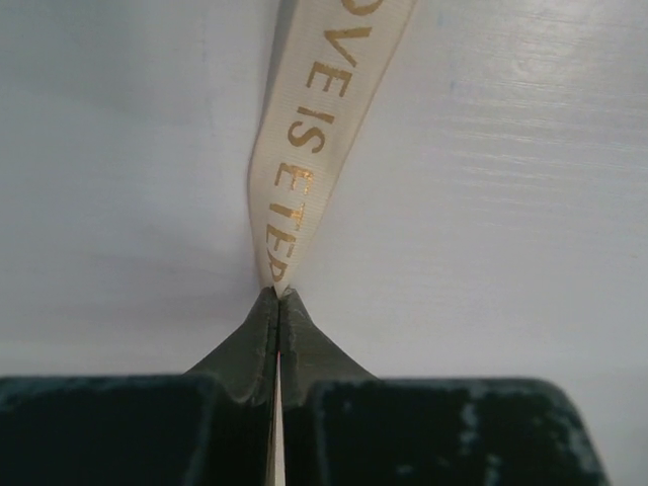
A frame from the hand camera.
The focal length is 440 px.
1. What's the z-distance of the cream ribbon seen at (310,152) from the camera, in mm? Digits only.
119
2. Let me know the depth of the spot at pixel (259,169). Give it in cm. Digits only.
12
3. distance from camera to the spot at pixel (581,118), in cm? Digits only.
12
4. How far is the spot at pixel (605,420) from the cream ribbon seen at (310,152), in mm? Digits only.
182
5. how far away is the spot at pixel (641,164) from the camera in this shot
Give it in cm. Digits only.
13
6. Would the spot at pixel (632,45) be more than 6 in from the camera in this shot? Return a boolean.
False
